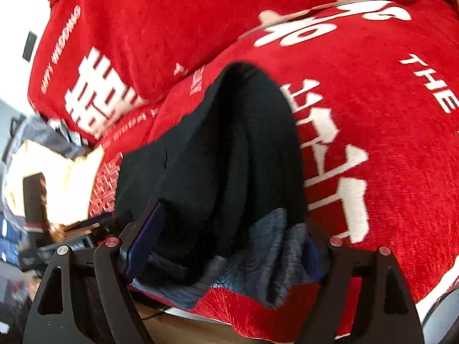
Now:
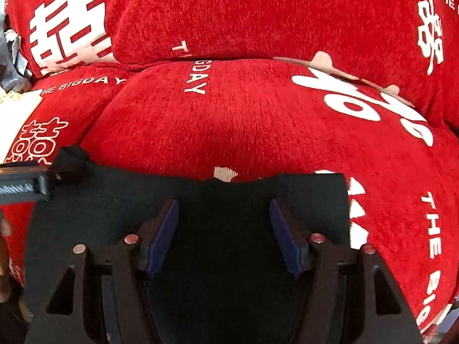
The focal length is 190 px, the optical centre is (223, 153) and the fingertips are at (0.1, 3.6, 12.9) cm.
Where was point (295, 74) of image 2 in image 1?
[256, 40]
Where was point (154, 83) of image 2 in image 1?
[173, 100]
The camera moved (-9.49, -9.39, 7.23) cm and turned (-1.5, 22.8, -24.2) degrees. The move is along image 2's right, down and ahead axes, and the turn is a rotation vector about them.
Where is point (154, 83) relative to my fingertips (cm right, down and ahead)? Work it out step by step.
Same point in image 1: (173, 100)
Lens distortion: too large to triangulate
Estimated depth ~ 29.5 cm
Right of the camera ~ -11.8 cm
Down from the camera ~ -12.1 cm
From the fingertips = (right, down, depth) - fingertips = (-11.8, -12.1, 29.5) - (0.1, 3.6, 12.9) = (-11.9, -15.7, 16.6) cm
Between the fingers? no
